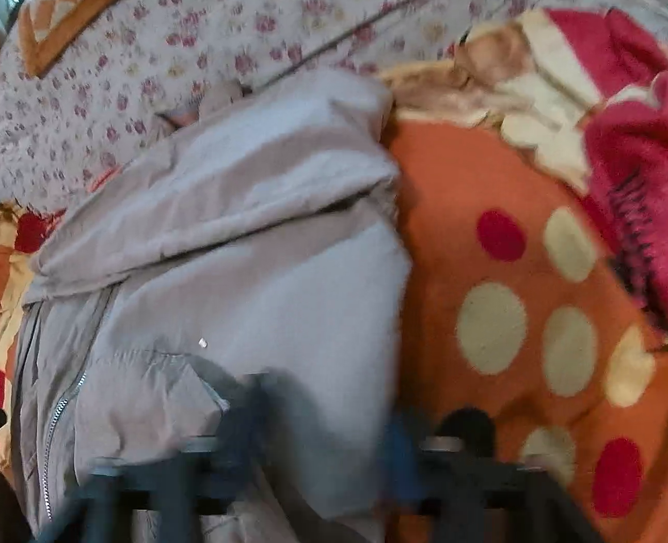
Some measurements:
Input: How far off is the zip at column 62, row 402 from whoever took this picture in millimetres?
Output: about 141 mm
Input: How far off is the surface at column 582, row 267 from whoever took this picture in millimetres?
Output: about 118 mm
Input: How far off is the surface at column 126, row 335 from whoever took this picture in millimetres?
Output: about 143 mm
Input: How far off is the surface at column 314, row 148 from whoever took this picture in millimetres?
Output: about 156 mm
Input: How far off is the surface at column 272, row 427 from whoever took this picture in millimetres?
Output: about 103 mm
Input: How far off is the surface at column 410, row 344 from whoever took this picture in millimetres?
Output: about 128 mm
